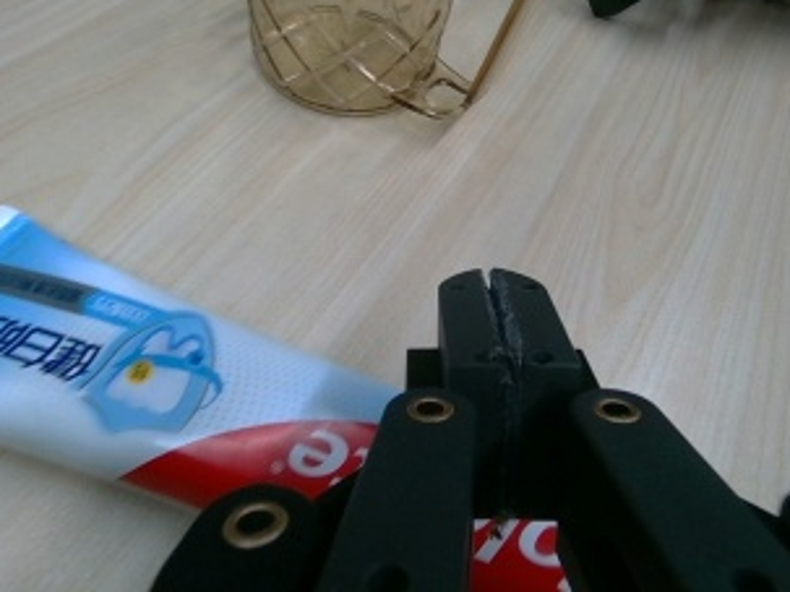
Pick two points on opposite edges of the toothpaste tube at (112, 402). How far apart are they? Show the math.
Physical size ≈ 4.2 cm
Opposite edges: (83, 467), (164, 292)
Size in the image = sqrt((164 - 83)^2 + (467 - 292)^2) = 193 px
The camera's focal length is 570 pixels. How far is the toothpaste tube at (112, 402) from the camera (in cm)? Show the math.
Distance = focal length * physical size / size in the image = 570 * 4.2 / 193 = 12.4 cm
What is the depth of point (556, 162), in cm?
22.1
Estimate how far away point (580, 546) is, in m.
0.070
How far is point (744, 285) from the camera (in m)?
0.207
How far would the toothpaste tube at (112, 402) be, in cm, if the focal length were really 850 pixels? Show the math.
Distance = focal length * physical size / size in the image = 850 * 4.2 / 193 = 18.5 cm
